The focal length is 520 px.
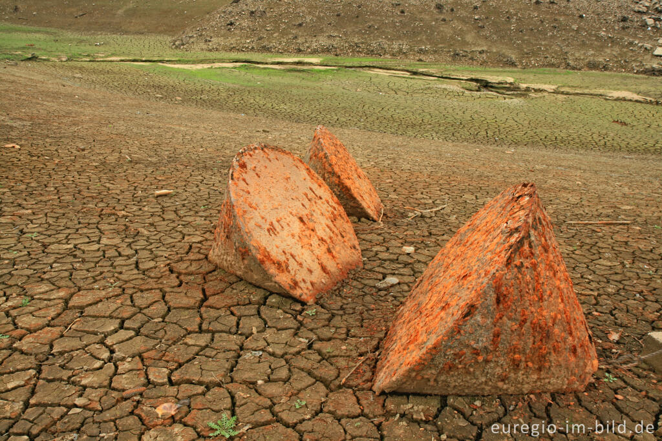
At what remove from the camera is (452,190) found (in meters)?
5.20

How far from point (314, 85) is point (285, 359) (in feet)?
31.3

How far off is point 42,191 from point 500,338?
3.81 metres

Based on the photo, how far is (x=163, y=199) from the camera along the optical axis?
437cm

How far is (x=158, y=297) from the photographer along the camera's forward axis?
290cm

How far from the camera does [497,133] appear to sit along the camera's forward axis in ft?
28.0

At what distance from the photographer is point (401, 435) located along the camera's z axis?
2.02 meters

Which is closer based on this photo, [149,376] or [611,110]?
[149,376]

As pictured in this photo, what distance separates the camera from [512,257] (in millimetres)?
2076

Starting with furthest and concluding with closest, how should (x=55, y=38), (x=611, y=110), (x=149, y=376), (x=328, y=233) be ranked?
(x=55, y=38), (x=611, y=110), (x=328, y=233), (x=149, y=376)

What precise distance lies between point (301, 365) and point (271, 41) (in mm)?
14035

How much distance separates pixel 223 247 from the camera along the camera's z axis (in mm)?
3115

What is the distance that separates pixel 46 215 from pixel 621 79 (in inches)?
516

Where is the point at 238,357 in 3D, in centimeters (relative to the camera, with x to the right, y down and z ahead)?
(-44, 65, 247)

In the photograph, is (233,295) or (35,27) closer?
(233,295)

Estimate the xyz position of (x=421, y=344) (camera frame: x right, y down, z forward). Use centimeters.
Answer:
(38, 52, 214)

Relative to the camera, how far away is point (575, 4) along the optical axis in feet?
50.9

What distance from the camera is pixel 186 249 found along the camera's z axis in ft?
11.4

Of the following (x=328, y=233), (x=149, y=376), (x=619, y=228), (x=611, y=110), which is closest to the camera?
(x=149, y=376)

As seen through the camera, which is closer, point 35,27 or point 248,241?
point 248,241

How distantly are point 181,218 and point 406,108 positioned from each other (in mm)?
6654

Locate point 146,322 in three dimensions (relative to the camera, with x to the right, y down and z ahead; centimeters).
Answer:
(-95, 53, 267)

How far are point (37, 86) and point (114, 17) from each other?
39.7 ft
